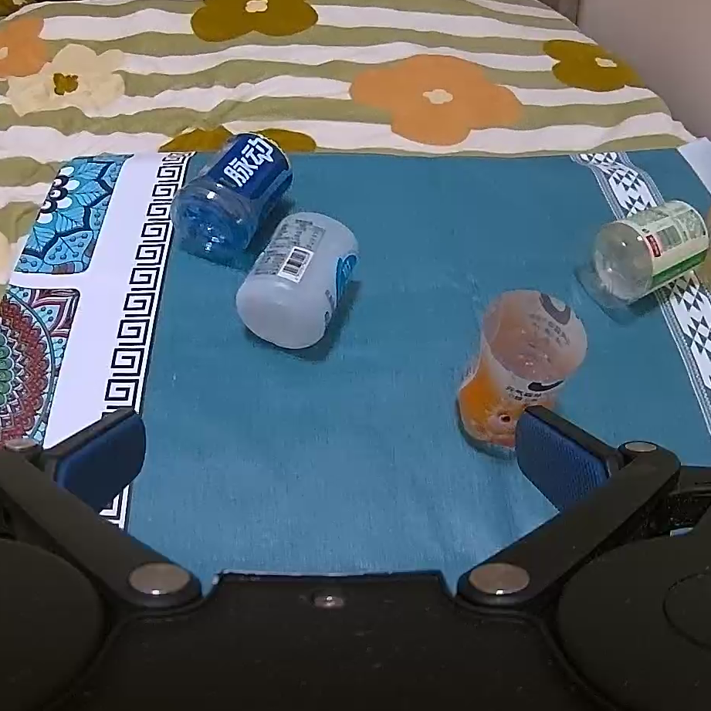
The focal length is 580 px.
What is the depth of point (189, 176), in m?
0.499
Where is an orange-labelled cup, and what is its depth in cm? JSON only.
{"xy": [523, 364], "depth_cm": 27.6}
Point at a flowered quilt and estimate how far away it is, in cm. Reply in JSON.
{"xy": [265, 55], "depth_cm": 101.0}
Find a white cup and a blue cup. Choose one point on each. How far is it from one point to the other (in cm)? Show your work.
White cup: at (299, 279), depth: about 34.6 cm
Blue cup: at (230, 198), depth: about 39.8 cm
Difference across the image: about 7.7 cm
Depth difference = 39.8 - 34.6 = 5.2 cm
Straight-line distance = sqrt(difference across the image^2 + depth difference^2) = sqrt(7.7^2 + 5.2^2) = 9.3 cm
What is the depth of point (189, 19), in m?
1.098
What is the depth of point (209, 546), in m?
0.293
